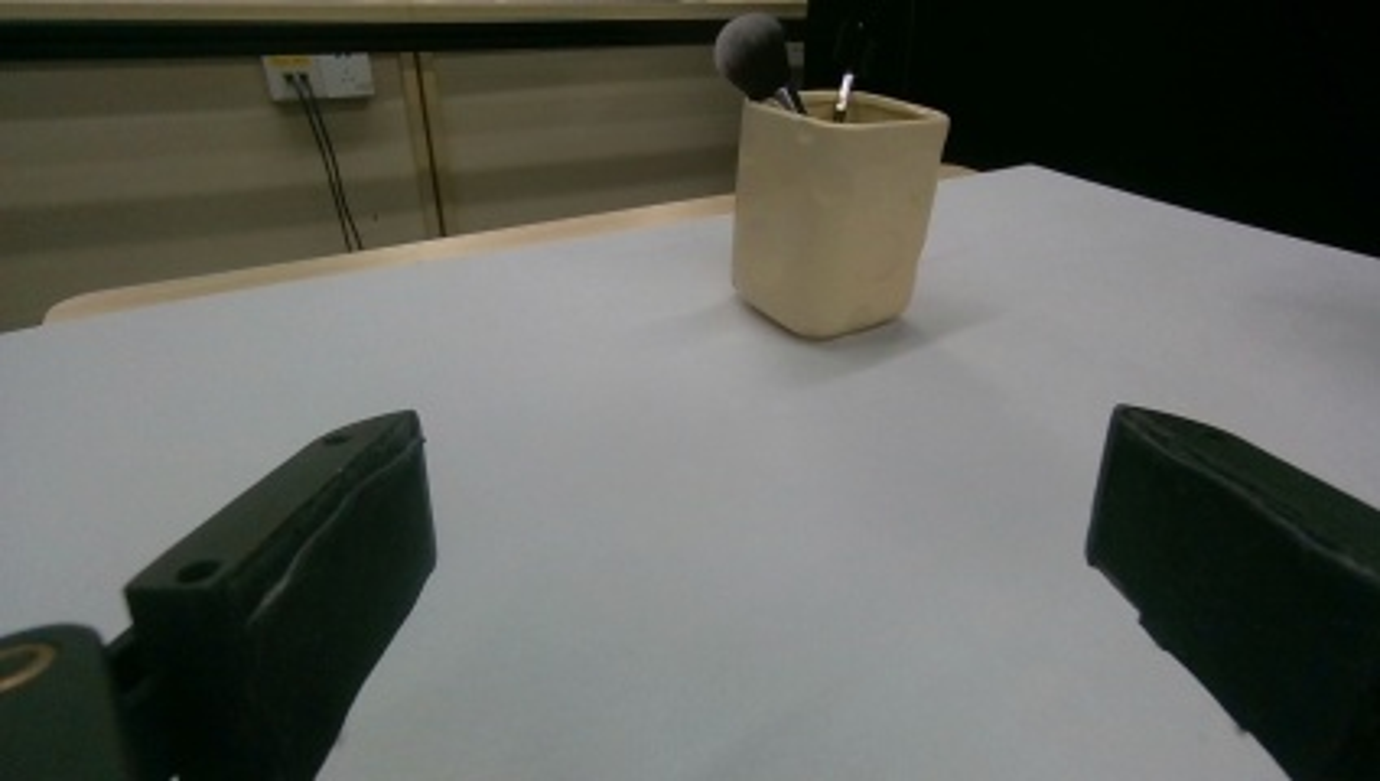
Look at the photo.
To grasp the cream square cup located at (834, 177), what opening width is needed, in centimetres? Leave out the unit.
9.7
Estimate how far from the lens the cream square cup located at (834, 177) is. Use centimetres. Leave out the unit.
31.6
